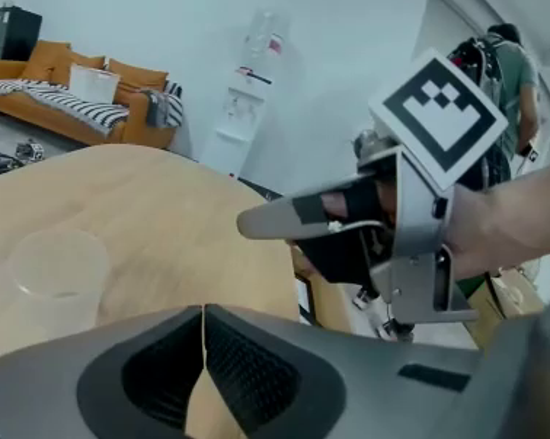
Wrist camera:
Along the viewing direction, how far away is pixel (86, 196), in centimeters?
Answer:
Roughly 24.4 cm.
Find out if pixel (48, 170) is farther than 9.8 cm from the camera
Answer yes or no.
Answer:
yes
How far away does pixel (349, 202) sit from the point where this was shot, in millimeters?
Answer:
That's 141 mm.
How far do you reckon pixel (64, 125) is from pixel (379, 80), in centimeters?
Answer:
It's about 227.6 cm.
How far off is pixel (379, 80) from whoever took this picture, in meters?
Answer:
Around 1.595 m.
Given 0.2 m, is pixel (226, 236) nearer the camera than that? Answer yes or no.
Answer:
no
